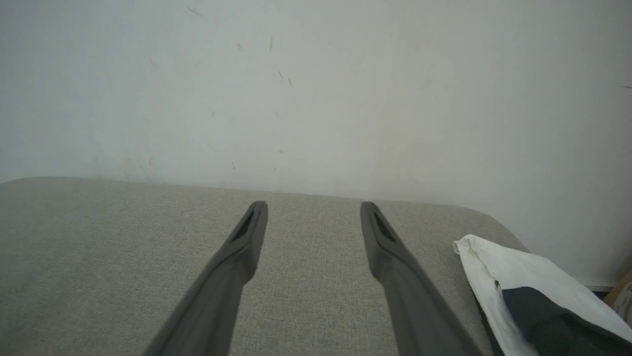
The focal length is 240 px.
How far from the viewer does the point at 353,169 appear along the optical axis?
562mm

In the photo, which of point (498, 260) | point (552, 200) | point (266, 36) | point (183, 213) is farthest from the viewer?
point (552, 200)

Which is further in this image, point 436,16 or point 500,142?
point 500,142

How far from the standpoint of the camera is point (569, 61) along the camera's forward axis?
0.406m

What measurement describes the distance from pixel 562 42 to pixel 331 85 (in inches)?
16.09

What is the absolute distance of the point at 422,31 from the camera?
42.1 centimetres

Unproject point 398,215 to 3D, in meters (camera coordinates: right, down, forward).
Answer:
(0.143, 0.064, 0.415)

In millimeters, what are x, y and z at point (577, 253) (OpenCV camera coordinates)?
(671, 195, 589)

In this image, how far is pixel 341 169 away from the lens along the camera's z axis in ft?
1.858

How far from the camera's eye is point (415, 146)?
1.697ft

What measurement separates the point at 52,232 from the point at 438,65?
669 millimetres

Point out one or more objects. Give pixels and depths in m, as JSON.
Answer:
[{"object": "garment", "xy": [523, 281], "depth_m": 0.239}]

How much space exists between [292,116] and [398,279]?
0.484 metres

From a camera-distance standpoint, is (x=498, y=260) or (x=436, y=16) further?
(x=436, y=16)

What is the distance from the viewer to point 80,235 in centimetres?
32.4

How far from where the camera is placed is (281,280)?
0.270m

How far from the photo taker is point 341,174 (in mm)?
572

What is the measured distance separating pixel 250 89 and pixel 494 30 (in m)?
0.458
